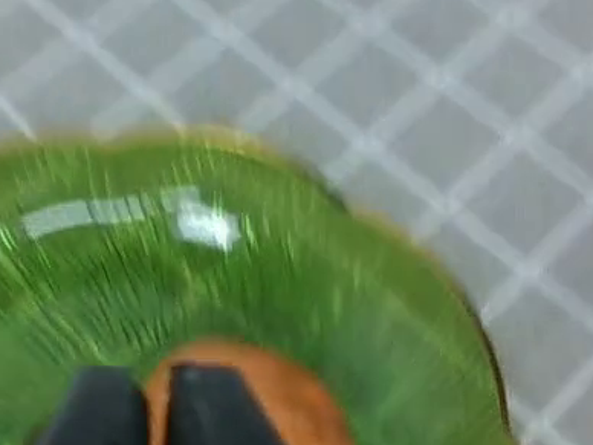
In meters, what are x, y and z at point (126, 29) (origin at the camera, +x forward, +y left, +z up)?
(0.599, 0.074, 0.085)

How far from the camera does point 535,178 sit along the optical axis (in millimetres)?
585

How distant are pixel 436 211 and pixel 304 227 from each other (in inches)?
3.13

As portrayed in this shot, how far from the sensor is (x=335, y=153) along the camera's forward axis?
1.892 ft

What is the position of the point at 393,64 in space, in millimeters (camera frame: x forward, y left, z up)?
(611, -42, 69)

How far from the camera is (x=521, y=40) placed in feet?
2.072

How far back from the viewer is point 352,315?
504mm

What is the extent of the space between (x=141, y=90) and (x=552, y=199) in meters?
0.175

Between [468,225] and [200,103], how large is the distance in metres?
0.120

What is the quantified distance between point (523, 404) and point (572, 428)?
0.061 feet

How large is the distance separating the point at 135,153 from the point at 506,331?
0.513 feet

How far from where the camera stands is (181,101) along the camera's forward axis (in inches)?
22.86

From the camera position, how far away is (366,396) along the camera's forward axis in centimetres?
50.0

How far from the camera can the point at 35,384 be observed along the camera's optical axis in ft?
1.601

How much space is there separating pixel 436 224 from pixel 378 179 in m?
0.030

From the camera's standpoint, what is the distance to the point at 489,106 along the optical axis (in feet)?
1.984

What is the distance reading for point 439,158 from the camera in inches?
22.96

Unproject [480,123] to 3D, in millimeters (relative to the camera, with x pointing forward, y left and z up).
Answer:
(598, -77, 43)
